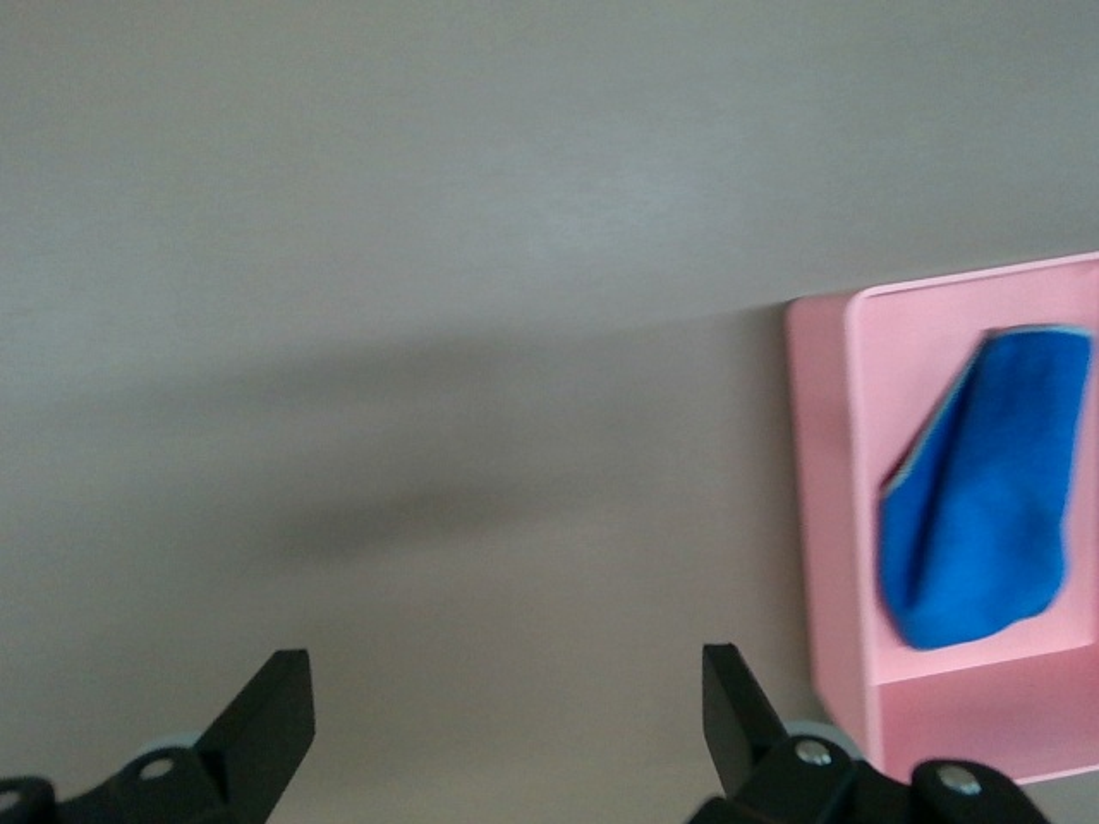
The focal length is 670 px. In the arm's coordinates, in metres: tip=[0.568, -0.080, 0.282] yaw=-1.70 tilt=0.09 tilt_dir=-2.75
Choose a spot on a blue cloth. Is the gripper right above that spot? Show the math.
Blue cloth: at (974, 505)
Spot straight below the gripper: (513, 422)
Offset right in the picture: about 0.303 m
Offset up in the picture: about -0.056 m
Picture right, in the arm's axes = (cos(yaw), sin(yaw)) = (cos(-1.70), sin(-1.70)) = (-0.129, -0.992)
Picture up, in the arm's axes = (-sin(yaw), cos(yaw)) = (0.992, -0.129)
Move = offset right * picture right + offset up * picture up = 0.303 * (-0.129, -0.992) + (-0.056) * (0.992, -0.129) = (-0.095, -0.293) m
Goal = tip + move = (0.568, -0.080) + (-0.095, -0.293) = (0.473, -0.373) m
Length of the move = sqrt((-0.095)^2 + (-0.293)^2) = 0.308 m
Lined up (within 0.02 m)? 0.308 >= 0.02, so no
